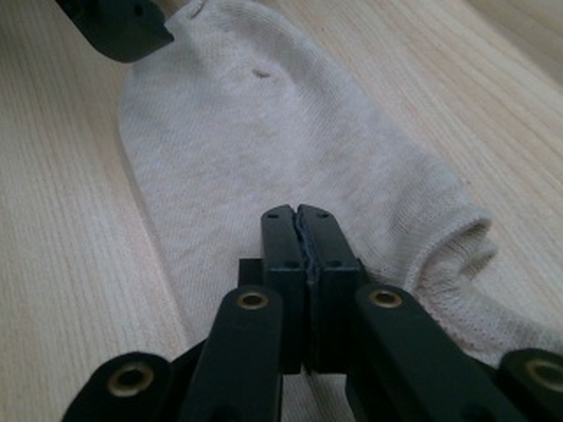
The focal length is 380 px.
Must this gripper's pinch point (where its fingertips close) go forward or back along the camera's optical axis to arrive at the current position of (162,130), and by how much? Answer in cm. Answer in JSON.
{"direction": "forward", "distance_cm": 1.9}

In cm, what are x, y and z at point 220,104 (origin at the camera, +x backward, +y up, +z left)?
(-13.2, 3.7, 2.1)

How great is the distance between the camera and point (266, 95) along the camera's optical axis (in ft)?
0.419

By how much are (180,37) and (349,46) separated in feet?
0.212

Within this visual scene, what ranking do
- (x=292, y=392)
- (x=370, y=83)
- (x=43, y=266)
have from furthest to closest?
(x=370, y=83) > (x=43, y=266) > (x=292, y=392)

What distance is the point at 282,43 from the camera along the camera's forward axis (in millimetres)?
132

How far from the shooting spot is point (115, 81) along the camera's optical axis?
0.480 feet

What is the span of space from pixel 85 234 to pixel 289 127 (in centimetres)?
7.4

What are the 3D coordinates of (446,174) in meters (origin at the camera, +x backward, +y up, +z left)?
(-0.109, 0.010, -0.046)

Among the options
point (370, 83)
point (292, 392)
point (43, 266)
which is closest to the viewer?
point (292, 392)

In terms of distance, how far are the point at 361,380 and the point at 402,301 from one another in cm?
1.6

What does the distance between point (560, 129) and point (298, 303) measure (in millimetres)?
115

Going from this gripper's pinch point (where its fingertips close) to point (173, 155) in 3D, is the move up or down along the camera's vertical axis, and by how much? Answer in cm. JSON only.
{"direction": "up", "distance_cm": 2.5}

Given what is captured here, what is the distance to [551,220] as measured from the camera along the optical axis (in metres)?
0.116

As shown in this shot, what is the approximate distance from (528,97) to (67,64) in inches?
6.85

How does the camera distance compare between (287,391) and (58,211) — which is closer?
(287,391)

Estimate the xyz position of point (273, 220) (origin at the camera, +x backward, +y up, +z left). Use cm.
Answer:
(-8.7, -0.2, 0.2)

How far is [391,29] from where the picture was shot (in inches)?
5.89

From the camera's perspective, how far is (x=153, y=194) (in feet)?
0.410

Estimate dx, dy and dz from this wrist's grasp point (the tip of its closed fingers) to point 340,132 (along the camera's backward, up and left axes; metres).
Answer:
(-0.004, 0.030, -0.015)

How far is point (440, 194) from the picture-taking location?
0.104m

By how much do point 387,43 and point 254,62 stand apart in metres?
0.053

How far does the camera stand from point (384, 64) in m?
0.143

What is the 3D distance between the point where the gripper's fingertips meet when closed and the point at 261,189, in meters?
0.016

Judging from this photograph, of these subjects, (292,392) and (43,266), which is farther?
(43,266)

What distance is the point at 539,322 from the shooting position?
10.1 centimetres

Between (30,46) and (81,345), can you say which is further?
(30,46)
